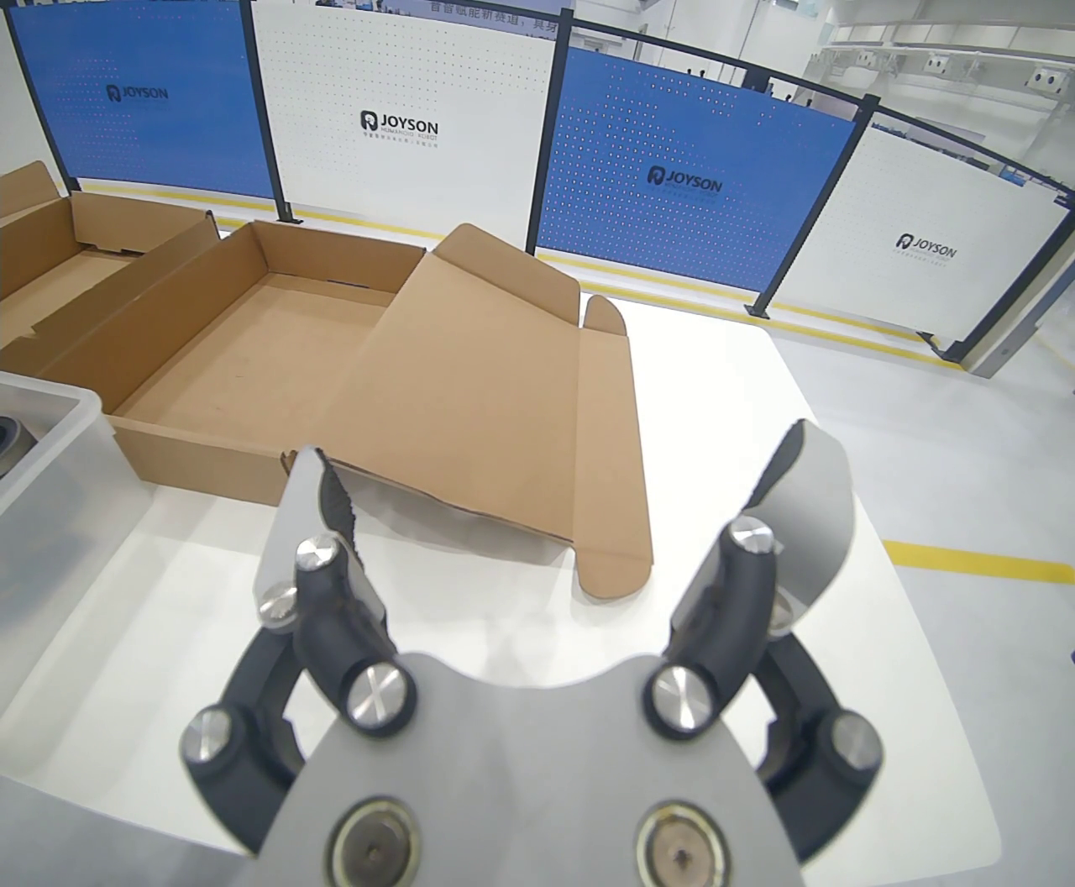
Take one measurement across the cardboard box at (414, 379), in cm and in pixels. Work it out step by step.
Real span ≈ 48.1 cm
Opposite edges: (125, 305), (638, 438)
Span in the image = sqrt((638 - 125)^2 + (438 - 305)^2) = 530 px
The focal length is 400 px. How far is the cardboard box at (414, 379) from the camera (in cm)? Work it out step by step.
Distance = focal length * real span / span in the image = 400 * 48.1 / 530 = 36.3 cm
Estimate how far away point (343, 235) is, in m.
0.463
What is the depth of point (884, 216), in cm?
198.6
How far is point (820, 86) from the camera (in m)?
1.741
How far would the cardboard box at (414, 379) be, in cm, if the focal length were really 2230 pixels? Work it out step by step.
Distance = focal length * real span / span in the image = 2230 * 48.1 / 530 = 202.4 cm
